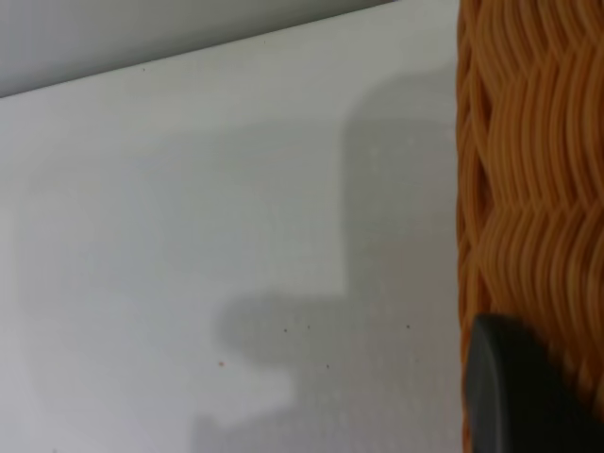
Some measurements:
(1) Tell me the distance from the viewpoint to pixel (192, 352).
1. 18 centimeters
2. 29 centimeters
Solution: 2
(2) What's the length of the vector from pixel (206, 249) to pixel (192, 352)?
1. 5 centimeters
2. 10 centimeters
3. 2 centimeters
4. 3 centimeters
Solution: 1
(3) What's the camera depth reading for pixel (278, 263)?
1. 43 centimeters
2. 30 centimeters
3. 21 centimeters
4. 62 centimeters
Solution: 2
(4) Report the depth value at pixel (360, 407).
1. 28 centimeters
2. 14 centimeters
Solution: 1
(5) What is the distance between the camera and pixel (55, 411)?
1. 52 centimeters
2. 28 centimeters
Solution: 2
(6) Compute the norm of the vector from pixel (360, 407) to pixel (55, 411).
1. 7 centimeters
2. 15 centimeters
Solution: 2
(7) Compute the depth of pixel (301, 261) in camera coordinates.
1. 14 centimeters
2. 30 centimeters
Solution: 2
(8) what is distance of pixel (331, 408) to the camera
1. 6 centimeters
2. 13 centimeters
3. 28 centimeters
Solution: 3
